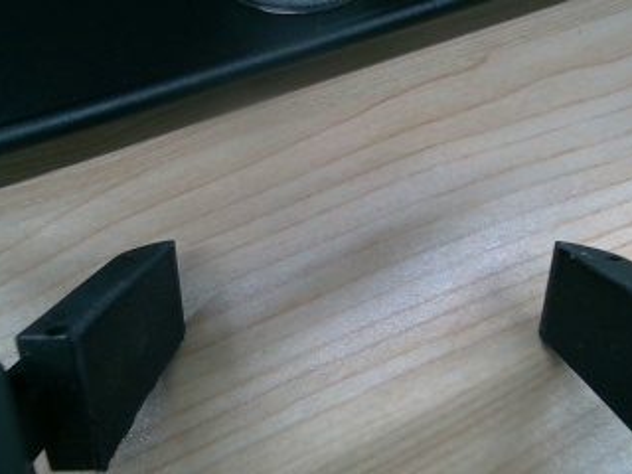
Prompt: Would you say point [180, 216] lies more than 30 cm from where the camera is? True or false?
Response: False.

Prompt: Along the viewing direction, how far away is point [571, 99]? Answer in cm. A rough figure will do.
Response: 14

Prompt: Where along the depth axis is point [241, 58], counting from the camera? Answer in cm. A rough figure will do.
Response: 12

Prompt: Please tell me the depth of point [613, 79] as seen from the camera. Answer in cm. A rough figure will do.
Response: 14

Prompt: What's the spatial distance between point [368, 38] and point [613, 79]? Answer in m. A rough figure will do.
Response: 0.08

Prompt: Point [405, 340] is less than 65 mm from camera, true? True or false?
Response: False.

